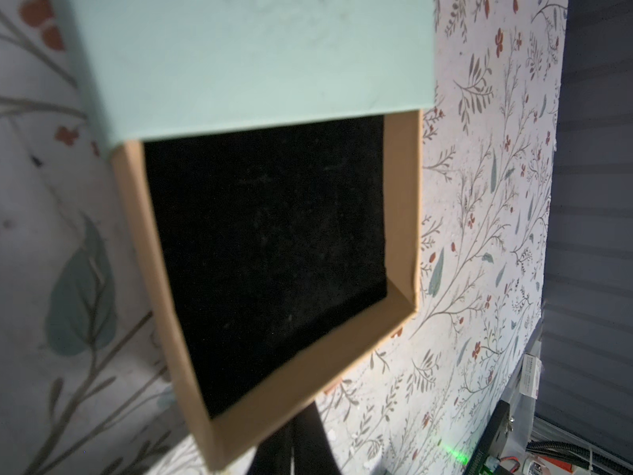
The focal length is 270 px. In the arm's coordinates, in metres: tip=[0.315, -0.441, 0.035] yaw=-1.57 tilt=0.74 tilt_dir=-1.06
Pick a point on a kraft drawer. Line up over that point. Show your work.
Kraft drawer: at (266, 247)
Where the gripper would land: (270, 370)
Offset right in the picture ≈ -0.011 m
Offset up in the picture ≈ 0.049 m
Picture right, in the arm's axes = (cos(yaw), sin(yaw)) = (cos(-1.57), sin(-1.57)) = (0.001, -1.000)
Picture up, in the arm's axes = (-sin(yaw), cos(yaw)) = (1.000, 0.001)
Move = offset right × picture right + offset up × picture up = -0.011 × (0.001, -1.000) + 0.049 × (1.000, 0.001) = (0.049, 0.011) m
Goal = tip + move = (0.315, -0.441) + (0.049, 0.011) = (0.364, -0.430) m
Length of the move = √(0.049² + 0.011²) = 0.050 m
Lined up before the move (within 0.02 m)? 0.050 ≥ 0.02, so no
